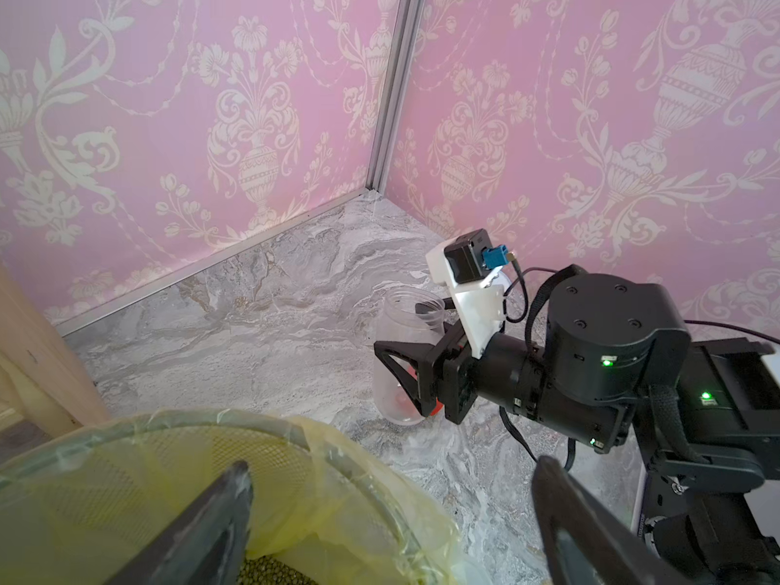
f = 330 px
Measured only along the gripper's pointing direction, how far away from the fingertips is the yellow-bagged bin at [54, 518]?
around 2.3cm

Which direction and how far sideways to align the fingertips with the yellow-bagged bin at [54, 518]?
left: 14.8cm

